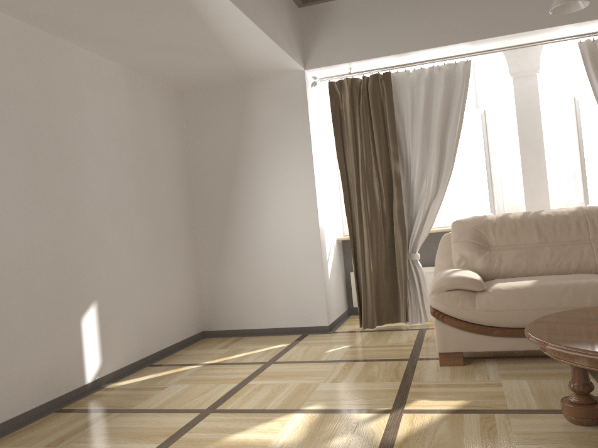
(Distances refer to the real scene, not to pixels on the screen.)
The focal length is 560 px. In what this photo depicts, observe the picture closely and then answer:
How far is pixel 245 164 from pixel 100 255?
1670 mm

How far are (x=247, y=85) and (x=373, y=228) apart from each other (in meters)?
1.71

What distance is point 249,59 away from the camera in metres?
4.42

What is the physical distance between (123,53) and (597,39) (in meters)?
3.65

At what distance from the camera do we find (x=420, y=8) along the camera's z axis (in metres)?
4.58

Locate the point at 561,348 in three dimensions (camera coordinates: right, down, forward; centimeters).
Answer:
(99, 47, 210)

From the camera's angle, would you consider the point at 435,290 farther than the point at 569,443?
Yes

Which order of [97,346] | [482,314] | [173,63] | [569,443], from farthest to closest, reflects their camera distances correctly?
[173,63]
[97,346]
[482,314]
[569,443]

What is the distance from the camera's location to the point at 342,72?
198 inches

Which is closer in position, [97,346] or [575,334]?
[575,334]

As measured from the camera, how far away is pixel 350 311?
5.69 metres

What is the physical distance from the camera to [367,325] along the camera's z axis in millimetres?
4825

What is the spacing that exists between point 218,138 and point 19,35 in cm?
207

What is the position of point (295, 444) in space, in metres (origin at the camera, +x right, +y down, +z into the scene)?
(-0.01, 0.95, 2.40)

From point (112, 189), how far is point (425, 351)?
2492 millimetres

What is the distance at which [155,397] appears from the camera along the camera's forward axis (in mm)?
3330

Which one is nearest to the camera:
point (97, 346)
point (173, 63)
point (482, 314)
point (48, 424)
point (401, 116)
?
point (48, 424)

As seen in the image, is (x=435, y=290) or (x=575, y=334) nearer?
(x=575, y=334)

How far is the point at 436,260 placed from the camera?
13.5ft

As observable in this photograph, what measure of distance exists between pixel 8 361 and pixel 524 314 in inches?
114

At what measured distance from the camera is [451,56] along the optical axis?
4614 millimetres

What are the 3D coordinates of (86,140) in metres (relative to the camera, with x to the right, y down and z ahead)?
(-1.44, -0.57, 3.78)

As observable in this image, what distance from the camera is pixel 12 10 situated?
314 centimetres
